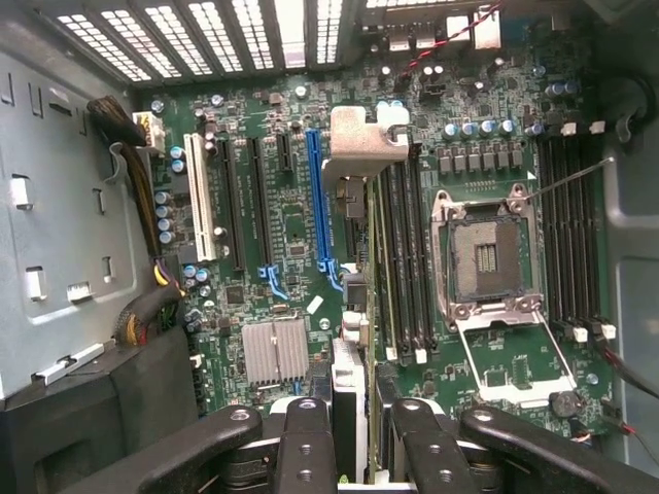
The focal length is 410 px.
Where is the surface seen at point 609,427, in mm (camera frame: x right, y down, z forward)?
(211, 132, 302)

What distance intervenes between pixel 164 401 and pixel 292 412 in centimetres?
14.6

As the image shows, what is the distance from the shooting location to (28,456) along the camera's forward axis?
14.7 centimetres

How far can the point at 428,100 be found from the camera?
286mm

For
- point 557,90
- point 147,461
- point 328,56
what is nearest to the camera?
point 147,461

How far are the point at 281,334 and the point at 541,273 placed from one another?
7.61 inches

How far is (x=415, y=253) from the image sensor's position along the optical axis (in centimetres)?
28.9

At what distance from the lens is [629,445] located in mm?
294

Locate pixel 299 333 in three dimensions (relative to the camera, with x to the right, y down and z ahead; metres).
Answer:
(-0.021, 0.058, 0.287)

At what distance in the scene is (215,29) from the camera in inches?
8.33

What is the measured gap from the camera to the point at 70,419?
0.159 meters

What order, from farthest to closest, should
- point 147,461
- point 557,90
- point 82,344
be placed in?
point 557,90 > point 82,344 > point 147,461

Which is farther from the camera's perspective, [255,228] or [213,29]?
[255,228]

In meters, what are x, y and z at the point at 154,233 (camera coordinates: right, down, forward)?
(-0.120, -0.013, 0.279)

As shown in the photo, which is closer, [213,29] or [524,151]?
[213,29]

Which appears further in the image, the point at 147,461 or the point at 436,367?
the point at 436,367

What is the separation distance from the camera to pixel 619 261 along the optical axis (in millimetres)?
287

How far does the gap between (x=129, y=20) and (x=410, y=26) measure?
171 mm

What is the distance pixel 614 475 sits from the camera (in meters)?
0.078

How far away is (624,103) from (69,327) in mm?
357

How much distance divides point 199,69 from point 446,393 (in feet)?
0.929

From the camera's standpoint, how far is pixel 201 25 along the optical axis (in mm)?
205

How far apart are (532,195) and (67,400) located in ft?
0.964
